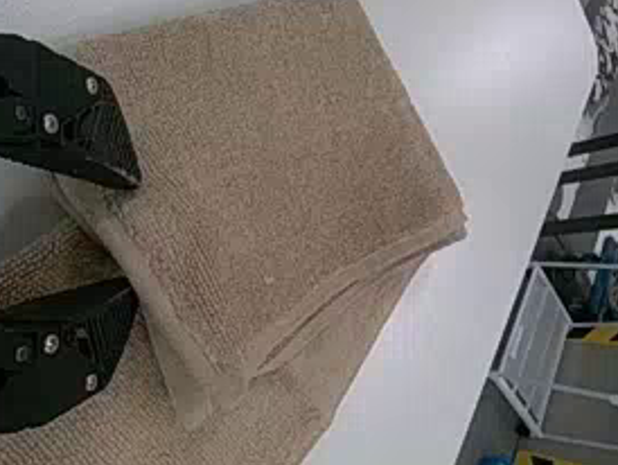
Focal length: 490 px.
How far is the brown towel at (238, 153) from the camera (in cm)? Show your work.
True span: about 16.5 cm
Opposite edges: (167, 23), (331, 324)
Apparent span = sqrt((331 - 167)^2 + (324 - 23)^2) = 343 px
Depth = focal length * true span / apparent span = 490 * 16.5 / 343 = 23.6 cm
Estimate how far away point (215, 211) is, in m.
0.220
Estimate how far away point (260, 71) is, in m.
0.245
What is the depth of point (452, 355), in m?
0.353
